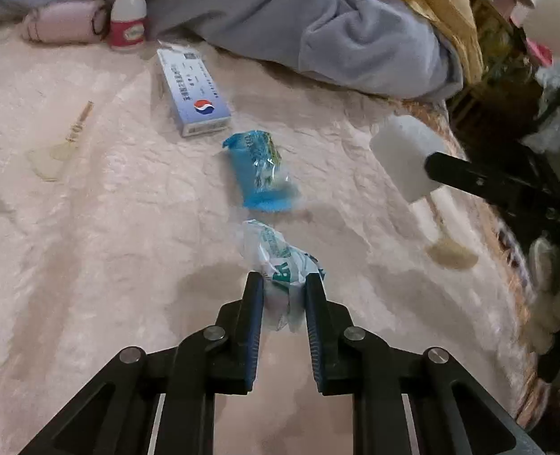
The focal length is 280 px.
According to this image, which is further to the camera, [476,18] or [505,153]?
[505,153]

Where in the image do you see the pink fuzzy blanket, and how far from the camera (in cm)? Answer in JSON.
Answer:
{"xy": [62, 236], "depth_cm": 12.6}

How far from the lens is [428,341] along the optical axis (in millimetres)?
171

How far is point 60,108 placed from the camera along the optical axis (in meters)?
0.183

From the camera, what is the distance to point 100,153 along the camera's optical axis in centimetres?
17.1

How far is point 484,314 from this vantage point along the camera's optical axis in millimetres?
189

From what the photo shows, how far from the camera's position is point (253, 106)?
0.854 feet

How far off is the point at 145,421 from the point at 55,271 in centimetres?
11.6

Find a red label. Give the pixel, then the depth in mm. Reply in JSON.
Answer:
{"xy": [127, 33], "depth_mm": 240}

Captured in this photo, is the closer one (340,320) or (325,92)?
(340,320)

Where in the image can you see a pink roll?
(62, 24)

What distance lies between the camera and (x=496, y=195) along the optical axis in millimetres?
112

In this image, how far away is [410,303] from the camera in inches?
7.39

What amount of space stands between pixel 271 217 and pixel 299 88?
0.185 meters

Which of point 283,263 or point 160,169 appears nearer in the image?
point 283,263

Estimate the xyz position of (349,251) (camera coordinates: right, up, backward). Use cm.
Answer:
(5.2, -1.8, -20.6)

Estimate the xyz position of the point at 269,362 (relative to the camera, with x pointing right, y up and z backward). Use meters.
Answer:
(-0.006, -0.078, -0.146)

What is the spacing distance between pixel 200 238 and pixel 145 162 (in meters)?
0.078

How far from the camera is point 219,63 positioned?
276mm

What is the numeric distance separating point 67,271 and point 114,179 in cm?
7.7

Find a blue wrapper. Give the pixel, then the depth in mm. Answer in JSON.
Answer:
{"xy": [262, 170], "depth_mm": 194}
